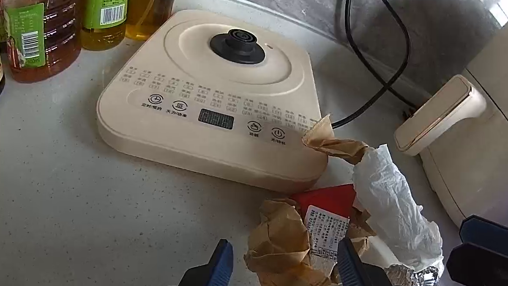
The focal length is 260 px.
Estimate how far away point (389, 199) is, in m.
0.127
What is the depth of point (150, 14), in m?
0.210
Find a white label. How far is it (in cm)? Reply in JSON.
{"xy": [327, 228], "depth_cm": 15.1}
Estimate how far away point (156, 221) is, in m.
0.139
